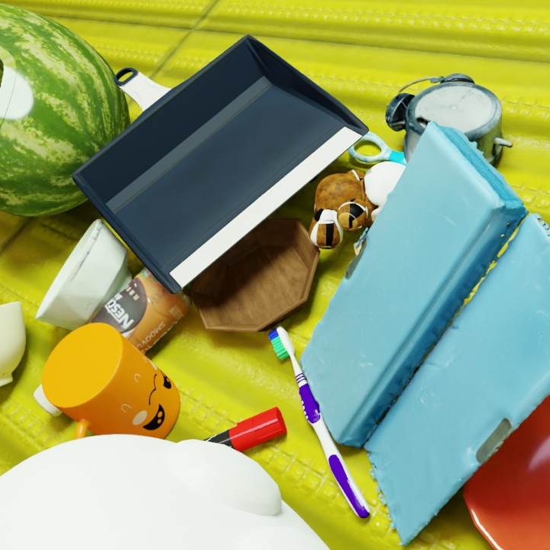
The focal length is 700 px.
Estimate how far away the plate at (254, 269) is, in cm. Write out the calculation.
Endpoints: (204, 325), (310, 241)
Physical size ≈ 12.6 cm
Apparent size = √((310 − 204)² + (325 − 241)²) = 135 px
Depth = focal length × physical size / apparent size = 700 × 12.6 / 135 = 65.3 cm
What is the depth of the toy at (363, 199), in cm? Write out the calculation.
Endpoints: (380, 162), (327, 249)
Physical size ≈ 9.0 cm
Apparent size = √((380 − 327)² + (249 − 162)²) = 102 px
Depth = focal length × physical size / apparent size = 700 × 9.0 / 102 = 61.8 cm
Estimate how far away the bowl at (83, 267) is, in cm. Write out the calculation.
Endpoints: (109, 228), (41, 321)
Physical size ≈ 11.6 cm
Apparent size = √((109 − 41)² + (321 − 228)²) = 115 px
Depth = focal length × physical size / apparent size = 700 × 11.6 / 115 = 70.6 cm
